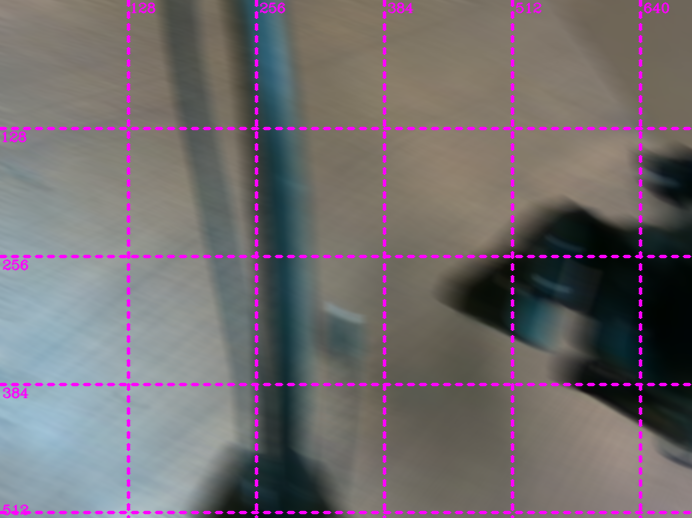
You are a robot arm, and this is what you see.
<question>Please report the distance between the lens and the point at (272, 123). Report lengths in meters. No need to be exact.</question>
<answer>About 0.06 m</answer>
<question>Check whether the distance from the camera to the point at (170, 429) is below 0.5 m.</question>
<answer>Yes</answer>
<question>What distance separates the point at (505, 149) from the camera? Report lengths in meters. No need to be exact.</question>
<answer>About 0.60 m</answer>
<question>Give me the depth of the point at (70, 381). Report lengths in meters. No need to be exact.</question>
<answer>About 0.31 m</answer>
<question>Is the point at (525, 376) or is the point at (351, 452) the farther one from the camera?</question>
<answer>The point at (525, 376)</answer>
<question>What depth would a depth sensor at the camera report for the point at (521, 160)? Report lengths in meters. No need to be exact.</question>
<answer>About 0.60 m</answer>
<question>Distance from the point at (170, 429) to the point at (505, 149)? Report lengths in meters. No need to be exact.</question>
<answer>About 0.42 m</answer>
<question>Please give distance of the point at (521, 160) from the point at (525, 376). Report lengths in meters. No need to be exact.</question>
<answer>About 0.22 m</answer>
